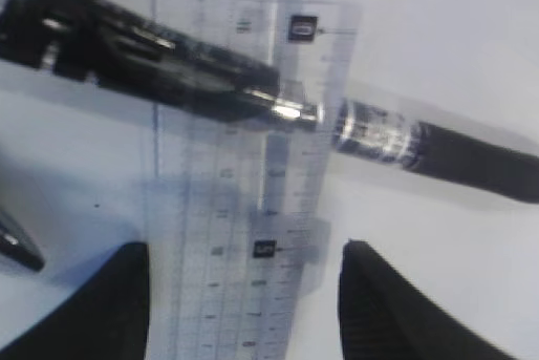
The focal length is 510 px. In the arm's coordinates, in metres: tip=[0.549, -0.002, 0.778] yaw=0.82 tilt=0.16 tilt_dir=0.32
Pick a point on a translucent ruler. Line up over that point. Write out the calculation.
Translucent ruler: pixel (246, 224)
Going straight down, the gripper lands at: (243, 274)
Gap right in the picture ≈ 0.000 m
Gap up in the picture ≈ 0.014 m
Picture right, in the arm's axes = (cos(yaw), sin(yaw)) = (cos(0.82), sin(0.82)) = (0.682, 0.731)
Picture up, in the arm's axes = (-sin(yaw), cos(yaw)) = (-0.731, 0.682)
Move = gap right · picture right + gap up · picture up = 0.000 · (0.682, 0.731) + 0.014 · (-0.731, 0.682) = (-0.010, 0.010) m
New position = tip + move = (0.549, -0.002) + (-0.010, 0.010) = (0.539, 0.008) m
Distance to move = √((-0.010)² + 0.010²) = 0.014 m
Lined up before moving (within 0.02 m)? 0.014 < 0.02, so yes
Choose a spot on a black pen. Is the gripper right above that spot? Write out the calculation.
Black pen: pixel (162, 56)
Going straight down, the gripper lands at: (243, 274)
Gap right in the picture ≈ -0.017 m
Gap up in the picture ≈ 0.055 m
Picture right, in the arm's axes = (cos(yaw), sin(yaw)) = (cos(0.82), sin(0.82)) = (0.682, 0.731)
Picture up, in the arm's axes = (-sin(yaw), cos(yaw)) = (-0.731, 0.682)
Move = gap right · picture right + gap up · picture up = -0.017 · (0.682, 0.731) + 0.055 · (-0.731, 0.682) = (-0.052, 0.025) m
New position = tip + move = (0.549, -0.002) + (-0.052, 0.025) = (0.497, 0.023) m
Distance to move = √((-0.052)² + 0.025²) = 0.058 m
Lined up (within 0.02 m)? 0.058 ≥ 0.02, so no
